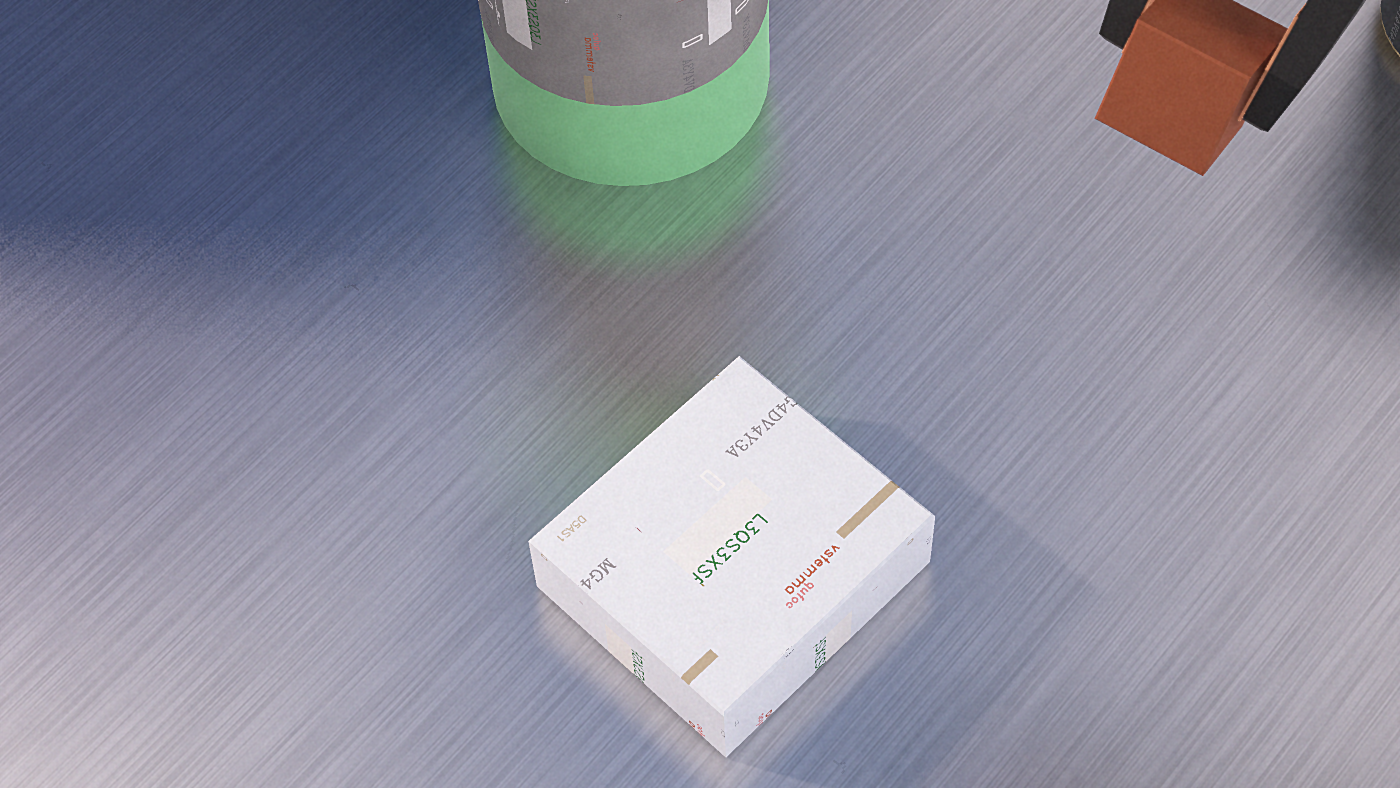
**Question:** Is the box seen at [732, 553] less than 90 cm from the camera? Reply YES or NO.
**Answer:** YES

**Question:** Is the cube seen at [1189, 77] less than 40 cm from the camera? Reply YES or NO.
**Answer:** NO

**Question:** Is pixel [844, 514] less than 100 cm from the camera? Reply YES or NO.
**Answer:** YES

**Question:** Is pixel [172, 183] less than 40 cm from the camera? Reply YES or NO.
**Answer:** NO

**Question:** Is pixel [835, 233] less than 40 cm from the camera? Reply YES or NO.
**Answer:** NO

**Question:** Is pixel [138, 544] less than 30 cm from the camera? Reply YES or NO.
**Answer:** NO

